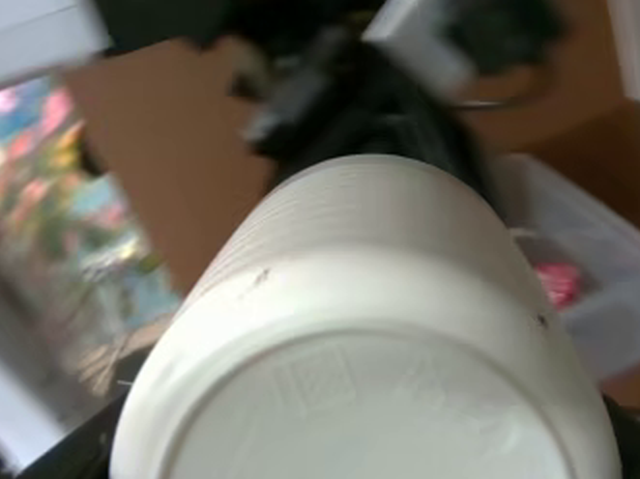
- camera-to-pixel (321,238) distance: 7 cm.
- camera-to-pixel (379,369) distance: 6 cm.
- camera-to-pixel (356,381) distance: 7 cm.
